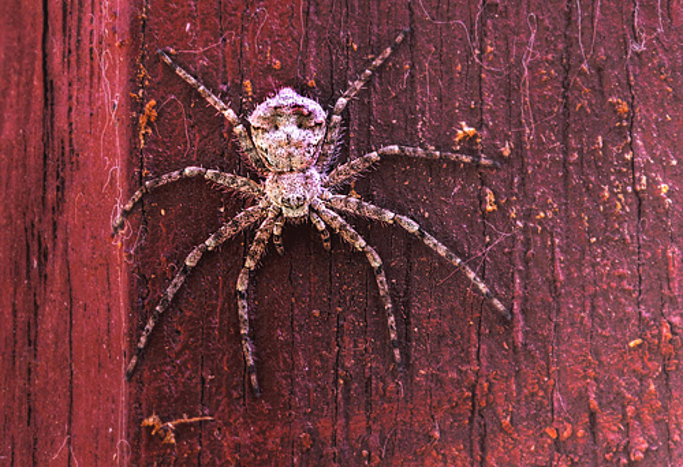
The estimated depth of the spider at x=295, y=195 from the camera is 3.4 cm.
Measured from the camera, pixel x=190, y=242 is 3.4 cm away.
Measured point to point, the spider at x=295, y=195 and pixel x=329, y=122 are 0.4 cm apart.
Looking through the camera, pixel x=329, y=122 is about 3.4 cm away.
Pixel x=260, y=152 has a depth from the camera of 3.4 cm.
